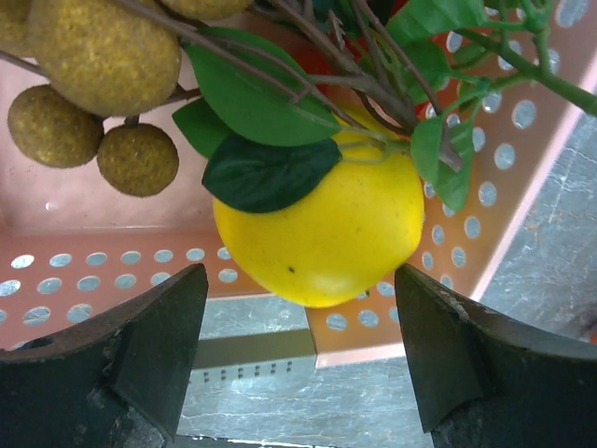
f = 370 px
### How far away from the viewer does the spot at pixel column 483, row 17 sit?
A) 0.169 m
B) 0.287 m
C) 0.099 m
C

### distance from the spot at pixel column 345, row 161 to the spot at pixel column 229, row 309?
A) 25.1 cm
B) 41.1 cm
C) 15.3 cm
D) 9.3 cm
C

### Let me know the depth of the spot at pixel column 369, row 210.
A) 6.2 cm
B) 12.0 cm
B

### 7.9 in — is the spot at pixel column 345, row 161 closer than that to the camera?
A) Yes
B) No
A

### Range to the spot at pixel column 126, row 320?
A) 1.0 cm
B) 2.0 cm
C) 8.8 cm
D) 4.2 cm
C

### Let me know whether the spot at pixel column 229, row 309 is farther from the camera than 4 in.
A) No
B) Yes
B

